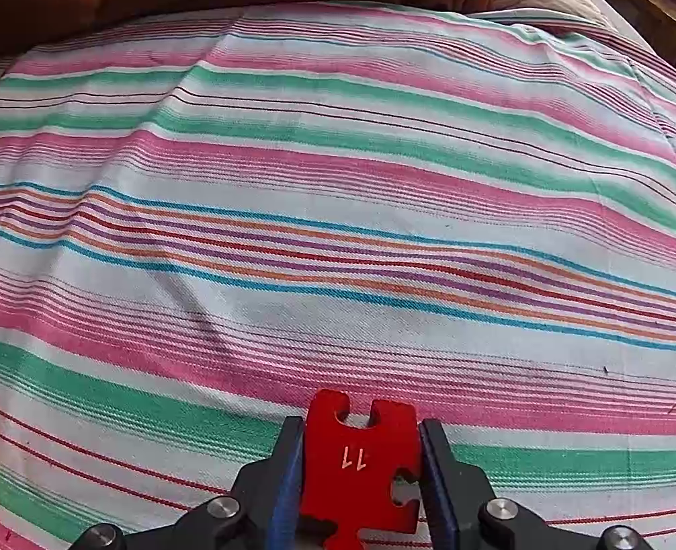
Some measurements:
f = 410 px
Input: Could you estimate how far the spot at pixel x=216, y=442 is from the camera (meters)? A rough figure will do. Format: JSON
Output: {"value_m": 0.11}
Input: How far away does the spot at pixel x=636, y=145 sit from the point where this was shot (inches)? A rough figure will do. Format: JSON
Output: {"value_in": 8}
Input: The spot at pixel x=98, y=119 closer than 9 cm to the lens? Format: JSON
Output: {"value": false}
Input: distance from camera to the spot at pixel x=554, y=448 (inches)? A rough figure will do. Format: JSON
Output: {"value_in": 5}
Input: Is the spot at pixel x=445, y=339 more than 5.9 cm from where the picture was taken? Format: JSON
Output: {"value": true}
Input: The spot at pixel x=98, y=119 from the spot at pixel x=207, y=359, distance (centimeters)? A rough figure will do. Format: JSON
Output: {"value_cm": 17}
